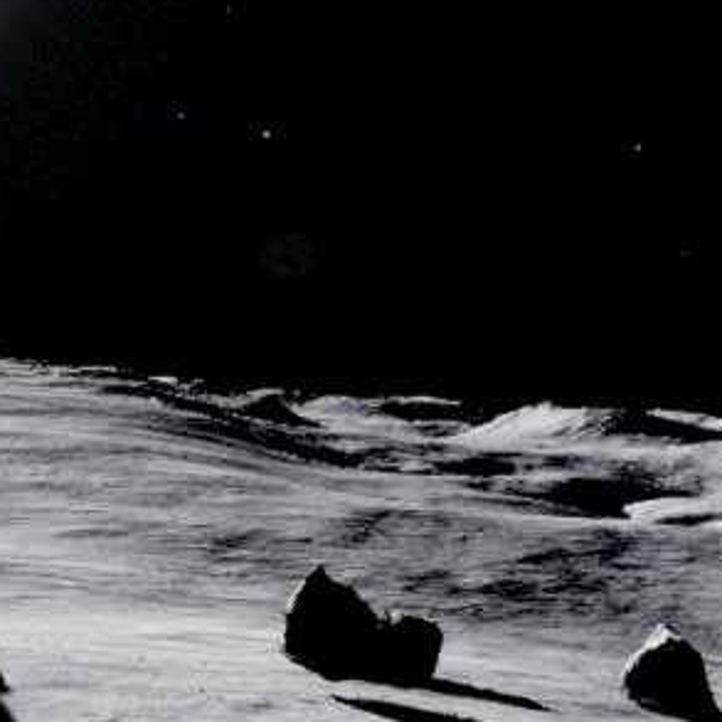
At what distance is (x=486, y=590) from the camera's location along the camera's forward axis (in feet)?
135

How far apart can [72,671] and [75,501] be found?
4838 cm

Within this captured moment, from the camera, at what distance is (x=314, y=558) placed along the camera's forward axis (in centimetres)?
4398

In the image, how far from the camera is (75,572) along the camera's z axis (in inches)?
1221

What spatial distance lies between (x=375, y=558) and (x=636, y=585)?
16005mm

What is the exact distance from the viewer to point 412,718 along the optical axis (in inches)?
405

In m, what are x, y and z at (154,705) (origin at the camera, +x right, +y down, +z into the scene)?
(-2.09, 3.66, 8.34)

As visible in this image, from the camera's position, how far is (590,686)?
914 inches

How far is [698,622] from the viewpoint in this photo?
3958 centimetres

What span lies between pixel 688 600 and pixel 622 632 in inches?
384

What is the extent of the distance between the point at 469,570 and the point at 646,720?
2935cm

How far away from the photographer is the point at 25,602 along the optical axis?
75.8ft

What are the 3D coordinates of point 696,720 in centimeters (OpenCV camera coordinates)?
(815, 888, 1803)

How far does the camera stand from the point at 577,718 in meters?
14.6

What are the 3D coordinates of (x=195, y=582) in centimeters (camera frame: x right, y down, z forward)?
(-671, 963, 3369)

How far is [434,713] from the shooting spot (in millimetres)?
11399

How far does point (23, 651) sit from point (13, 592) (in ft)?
46.3

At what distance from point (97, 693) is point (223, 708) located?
51.8 inches
